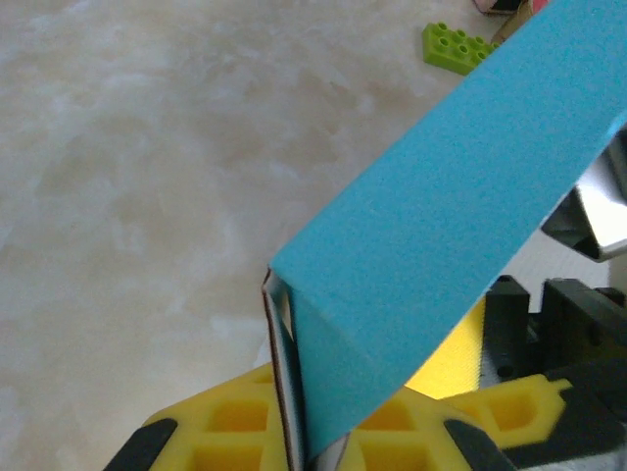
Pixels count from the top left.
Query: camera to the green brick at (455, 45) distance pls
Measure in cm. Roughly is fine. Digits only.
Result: 28
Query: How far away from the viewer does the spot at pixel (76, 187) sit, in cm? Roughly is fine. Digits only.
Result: 17
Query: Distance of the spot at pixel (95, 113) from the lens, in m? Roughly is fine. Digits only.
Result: 0.19
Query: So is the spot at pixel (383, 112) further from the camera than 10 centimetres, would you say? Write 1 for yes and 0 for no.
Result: 1
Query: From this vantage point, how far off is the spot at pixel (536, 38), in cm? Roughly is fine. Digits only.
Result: 7
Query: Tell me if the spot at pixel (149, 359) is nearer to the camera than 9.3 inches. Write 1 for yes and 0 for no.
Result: 1
